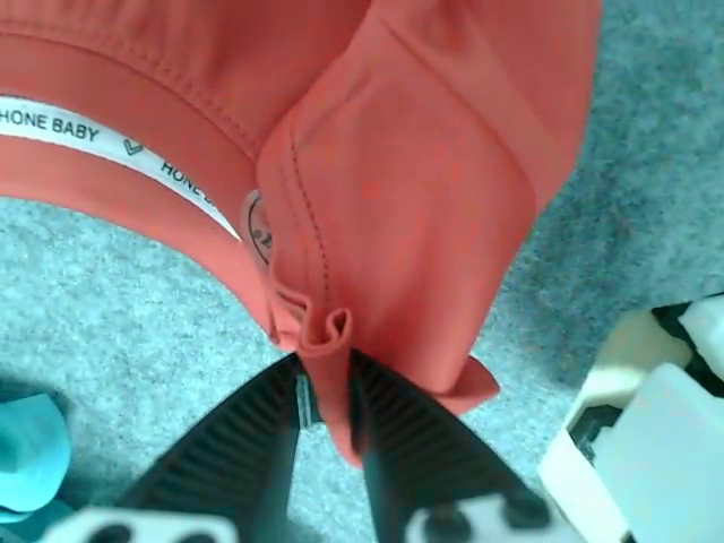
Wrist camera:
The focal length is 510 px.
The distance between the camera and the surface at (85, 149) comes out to 13.4 cm.
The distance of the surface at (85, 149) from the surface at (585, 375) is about 17.0 cm.
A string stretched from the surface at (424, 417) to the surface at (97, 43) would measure 11.9 cm.
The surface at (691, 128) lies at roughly 14.7 cm from the camera.
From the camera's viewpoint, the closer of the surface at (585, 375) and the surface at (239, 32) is the surface at (239, 32).
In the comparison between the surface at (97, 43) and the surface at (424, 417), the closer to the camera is the surface at (424, 417).
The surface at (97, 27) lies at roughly 12.7 cm from the camera.
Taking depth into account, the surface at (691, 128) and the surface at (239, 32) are 12.9 cm apart.
